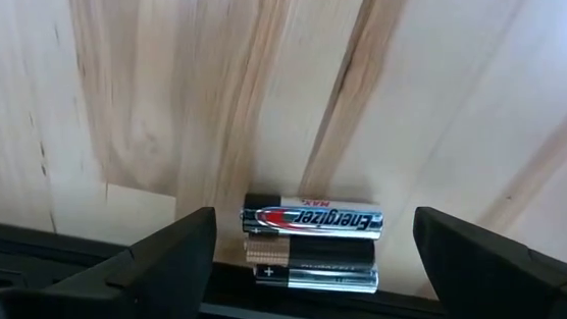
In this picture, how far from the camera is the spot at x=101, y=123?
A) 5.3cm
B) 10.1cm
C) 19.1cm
B
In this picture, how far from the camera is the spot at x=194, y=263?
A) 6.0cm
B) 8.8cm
B
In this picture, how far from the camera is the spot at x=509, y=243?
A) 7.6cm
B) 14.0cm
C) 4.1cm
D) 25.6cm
A
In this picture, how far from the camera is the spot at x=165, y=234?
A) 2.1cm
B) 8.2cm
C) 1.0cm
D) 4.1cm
B
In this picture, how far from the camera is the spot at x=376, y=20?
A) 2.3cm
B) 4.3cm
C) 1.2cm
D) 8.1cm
D
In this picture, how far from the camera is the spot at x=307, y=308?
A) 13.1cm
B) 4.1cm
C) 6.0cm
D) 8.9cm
A
